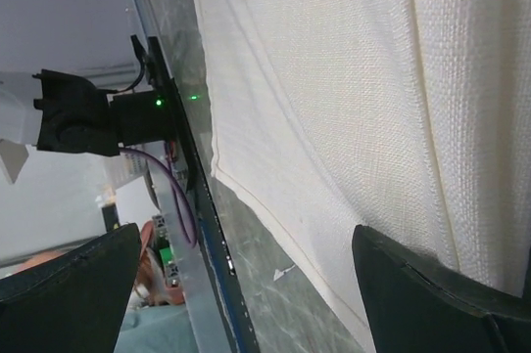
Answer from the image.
Distance between end-effector fingertips and the cloth at (x=379, y=81)? Tell me briefly.
Answer:
0.073 meters.
